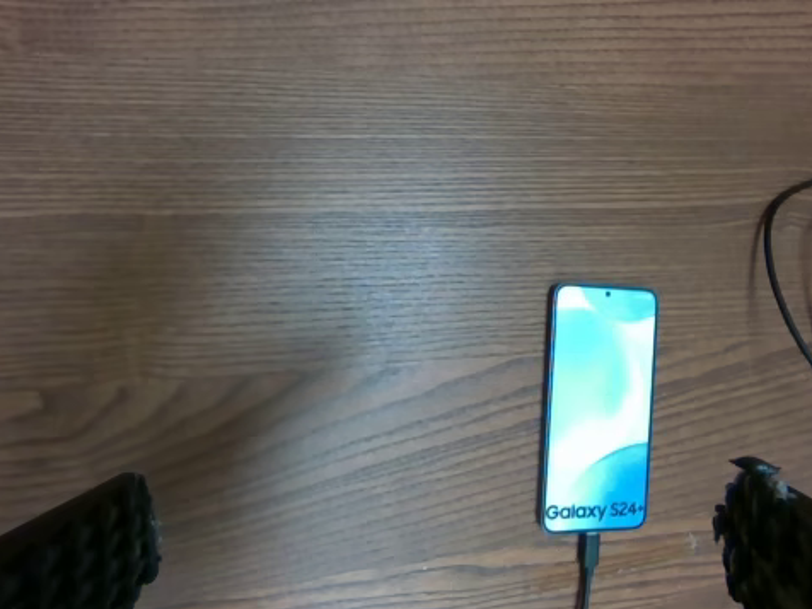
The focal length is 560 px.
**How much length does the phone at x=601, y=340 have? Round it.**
6 in

